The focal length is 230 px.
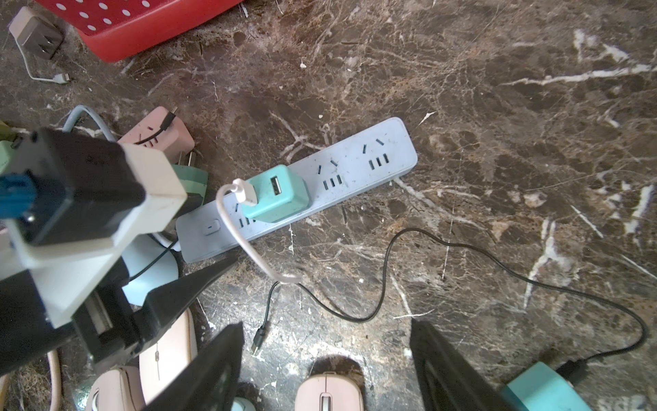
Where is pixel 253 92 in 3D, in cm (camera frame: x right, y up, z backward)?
(-8.1, 11.4, -25.3)

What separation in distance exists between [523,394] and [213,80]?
1.282ft

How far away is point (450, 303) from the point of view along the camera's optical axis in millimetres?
199

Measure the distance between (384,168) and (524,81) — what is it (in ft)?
0.481

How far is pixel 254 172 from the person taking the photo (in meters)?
0.244

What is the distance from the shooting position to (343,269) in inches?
8.59

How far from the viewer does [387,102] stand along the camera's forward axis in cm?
22.4

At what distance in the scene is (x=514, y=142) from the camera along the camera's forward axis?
200 millimetres

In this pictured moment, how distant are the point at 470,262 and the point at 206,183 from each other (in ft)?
0.879

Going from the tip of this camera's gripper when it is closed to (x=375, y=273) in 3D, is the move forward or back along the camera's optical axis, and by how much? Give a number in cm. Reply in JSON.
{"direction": "forward", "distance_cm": 11.7}

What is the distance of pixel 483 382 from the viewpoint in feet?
0.206

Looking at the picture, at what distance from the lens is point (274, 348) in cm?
22.4

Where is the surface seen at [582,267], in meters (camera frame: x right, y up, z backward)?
(0.204, -0.047, -0.183)

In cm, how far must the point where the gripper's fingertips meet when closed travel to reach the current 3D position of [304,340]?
14.4

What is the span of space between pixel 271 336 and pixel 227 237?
0.100 m

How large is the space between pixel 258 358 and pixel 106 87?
1.180 feet

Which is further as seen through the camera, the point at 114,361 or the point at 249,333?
the point at 249,333

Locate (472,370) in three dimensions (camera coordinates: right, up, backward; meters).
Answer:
(0.042, -0.045, -0.067)

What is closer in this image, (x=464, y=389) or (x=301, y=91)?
(x=464, y=389)

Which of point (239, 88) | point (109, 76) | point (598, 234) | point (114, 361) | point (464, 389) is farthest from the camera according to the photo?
point (109, 76)

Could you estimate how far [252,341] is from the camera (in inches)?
9.02

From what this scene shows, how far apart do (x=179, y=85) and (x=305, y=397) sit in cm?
33.3

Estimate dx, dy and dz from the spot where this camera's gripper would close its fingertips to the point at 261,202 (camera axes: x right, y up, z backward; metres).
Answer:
(-0.046, 0.051, -0.063)

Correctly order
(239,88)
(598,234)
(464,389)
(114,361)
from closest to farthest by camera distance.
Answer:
(464,389), (114,361), (598,234), (239,88)

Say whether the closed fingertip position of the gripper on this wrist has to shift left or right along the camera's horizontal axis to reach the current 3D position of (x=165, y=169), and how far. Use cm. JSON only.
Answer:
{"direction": "left", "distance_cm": 7.8}

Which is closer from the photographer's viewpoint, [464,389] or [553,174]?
[464,389]

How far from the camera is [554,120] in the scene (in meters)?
0.196
